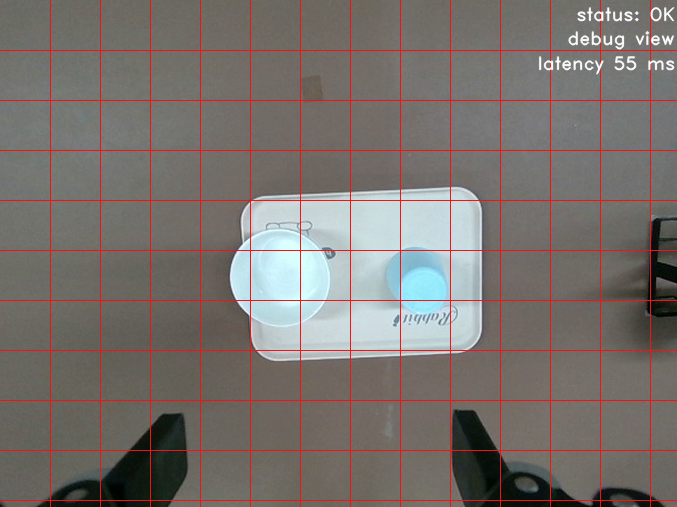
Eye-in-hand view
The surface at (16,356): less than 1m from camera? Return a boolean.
true
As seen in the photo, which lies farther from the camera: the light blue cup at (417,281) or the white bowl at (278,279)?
In terms of distance to the camera, between the light blue cup at (417,281) and the white bowl at (278,279) the larger belongs to the white bowl.
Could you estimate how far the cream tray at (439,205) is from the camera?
The cream tray at (439,205) is at a depth of 0.569m.
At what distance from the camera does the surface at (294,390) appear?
From the viewpoint of this photo, the surface at (294,390) is 0.622m away.
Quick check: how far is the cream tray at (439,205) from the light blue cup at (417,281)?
The estimated distance from the light blue cup at (417,281) to the cream tray at (439,205) is 0.121m.
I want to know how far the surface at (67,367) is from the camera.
Relative to the camera, the surface at (67,367) sits at a depth of 0.627m.
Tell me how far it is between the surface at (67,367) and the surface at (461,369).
The 3D distance between the surface at (67,367) and the surface at (461,369) comes to 0.541m.
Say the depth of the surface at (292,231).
The z-distance from the camera to the surface at (292,231) is 0.529m.
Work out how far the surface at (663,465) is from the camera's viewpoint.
The depth of the surface at (663,465) is 0.620m.
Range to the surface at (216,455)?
The photo places the surface at (216,455) at a depth of 0.642m.
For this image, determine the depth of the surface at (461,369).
From the lens, the surface at (461,369) is about 0.608m away.
